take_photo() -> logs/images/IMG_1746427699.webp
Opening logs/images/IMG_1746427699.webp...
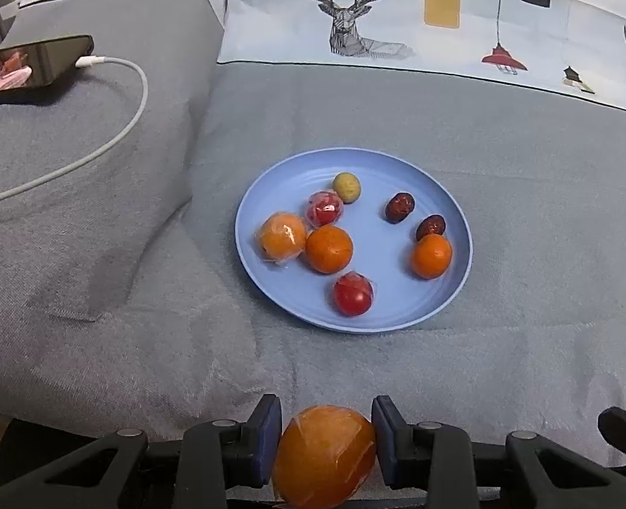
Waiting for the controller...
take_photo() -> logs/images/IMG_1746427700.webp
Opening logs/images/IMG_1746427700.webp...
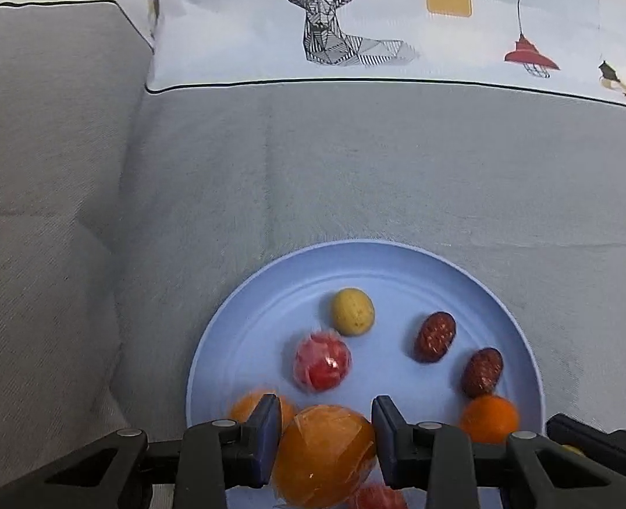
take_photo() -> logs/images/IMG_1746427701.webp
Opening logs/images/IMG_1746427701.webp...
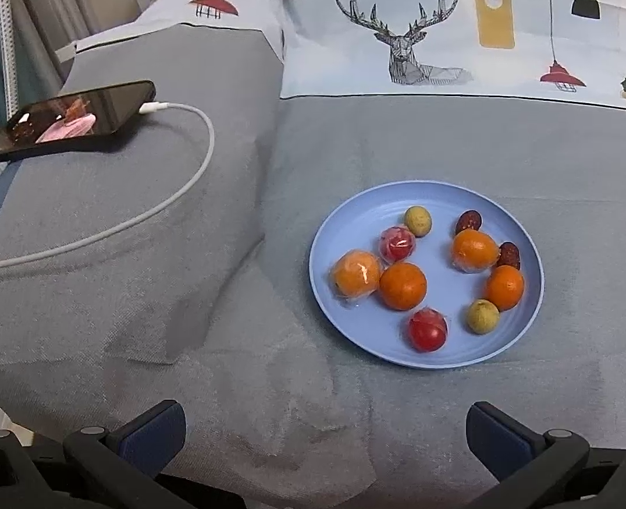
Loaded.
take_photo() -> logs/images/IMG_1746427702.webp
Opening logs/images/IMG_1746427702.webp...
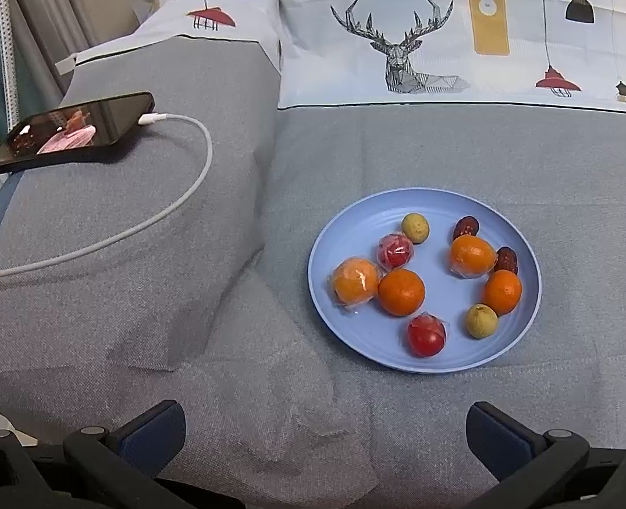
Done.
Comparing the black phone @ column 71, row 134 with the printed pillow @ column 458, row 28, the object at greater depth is the printed pillow.
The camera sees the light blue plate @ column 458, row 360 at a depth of 12.3 inches.
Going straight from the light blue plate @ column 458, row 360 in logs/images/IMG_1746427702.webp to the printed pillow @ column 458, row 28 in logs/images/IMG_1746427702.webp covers 21.3 inches.
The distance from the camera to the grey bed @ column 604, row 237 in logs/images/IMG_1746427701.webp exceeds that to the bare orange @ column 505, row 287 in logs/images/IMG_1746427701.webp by 2.0 inches.
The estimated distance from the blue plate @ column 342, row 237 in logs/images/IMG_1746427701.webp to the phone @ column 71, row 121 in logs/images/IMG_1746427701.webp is 10.1 inches.
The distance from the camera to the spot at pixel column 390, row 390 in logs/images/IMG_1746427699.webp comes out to 11.7 inches.
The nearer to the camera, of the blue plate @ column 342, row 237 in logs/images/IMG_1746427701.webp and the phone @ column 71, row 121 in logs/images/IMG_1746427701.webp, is the phone.
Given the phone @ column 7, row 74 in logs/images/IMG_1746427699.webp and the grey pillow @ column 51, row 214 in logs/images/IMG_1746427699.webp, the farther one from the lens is the phone.
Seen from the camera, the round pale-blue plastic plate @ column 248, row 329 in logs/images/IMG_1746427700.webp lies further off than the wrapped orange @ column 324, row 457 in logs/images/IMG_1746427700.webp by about 4.9 inches.
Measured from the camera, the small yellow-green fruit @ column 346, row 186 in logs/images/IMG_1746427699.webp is 15.3 inches away.
